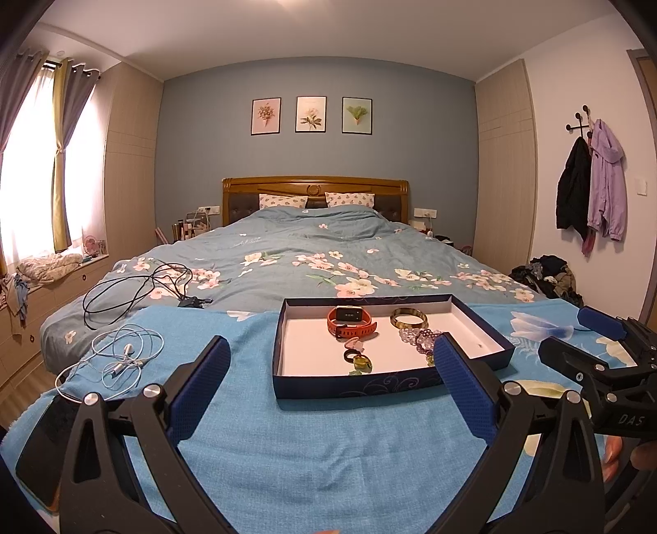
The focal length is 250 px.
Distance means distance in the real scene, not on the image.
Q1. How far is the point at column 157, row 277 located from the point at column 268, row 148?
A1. roughly 1.878 m

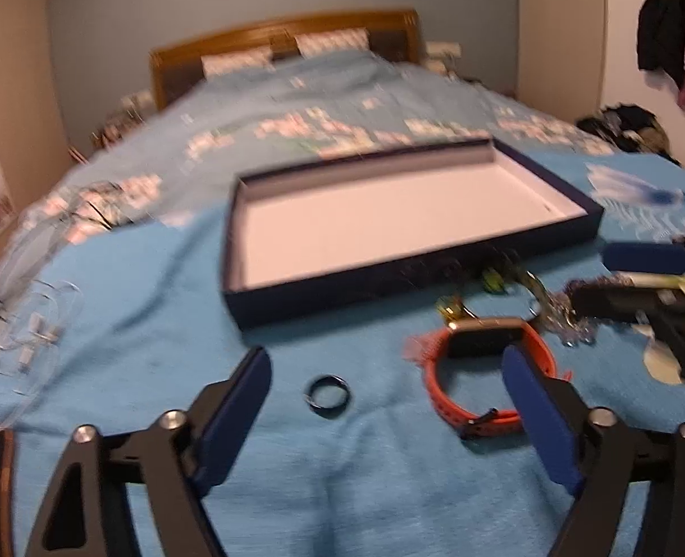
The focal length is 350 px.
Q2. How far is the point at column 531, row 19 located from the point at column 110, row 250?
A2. roughly 2.765 m

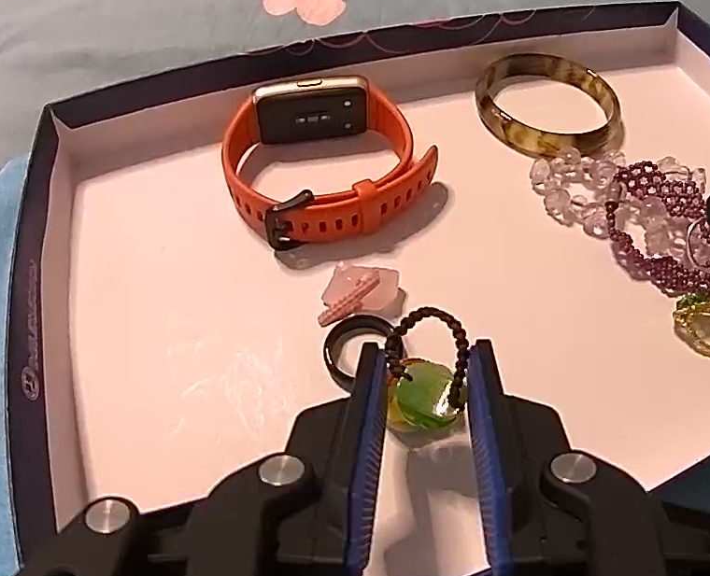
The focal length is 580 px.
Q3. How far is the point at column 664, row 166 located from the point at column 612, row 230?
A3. roughly 0.045 m

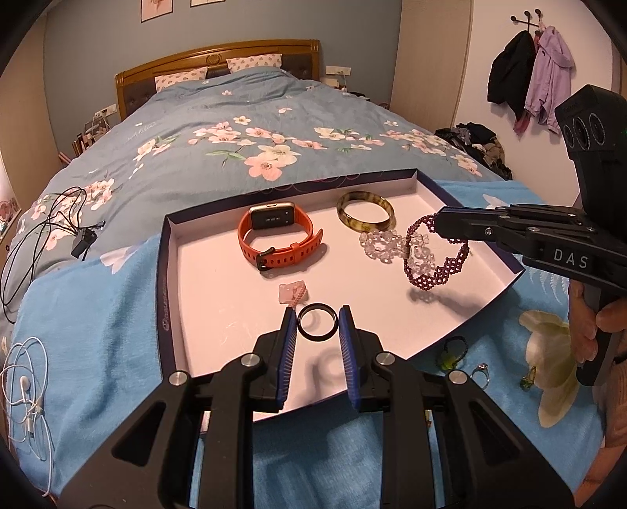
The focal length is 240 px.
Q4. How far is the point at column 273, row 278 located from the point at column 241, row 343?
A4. roughly 0.059 m

